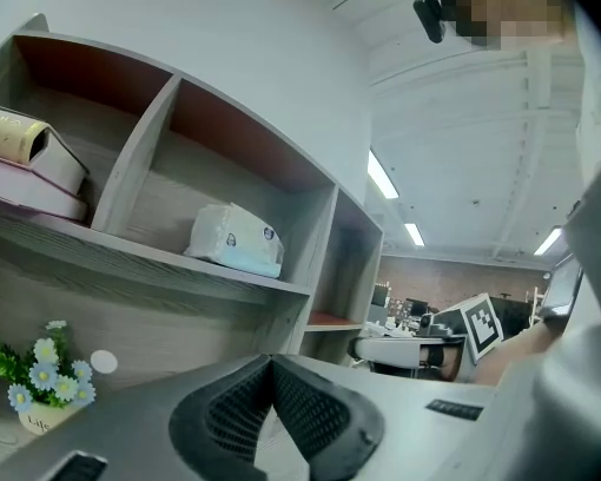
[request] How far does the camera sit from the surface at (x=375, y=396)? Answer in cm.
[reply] Roughly 4.6 cm.
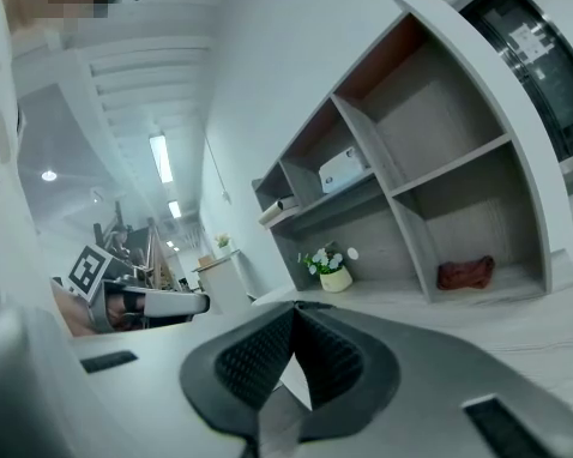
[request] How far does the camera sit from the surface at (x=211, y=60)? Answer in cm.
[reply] Roughly 118.3 cm.
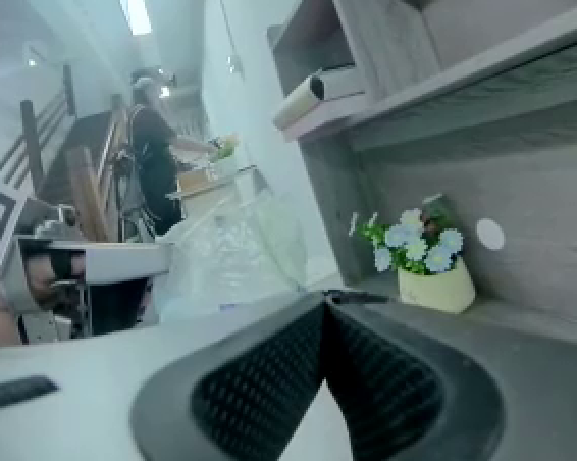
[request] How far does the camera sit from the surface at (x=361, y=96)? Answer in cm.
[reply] Roughly 40.1 cm.
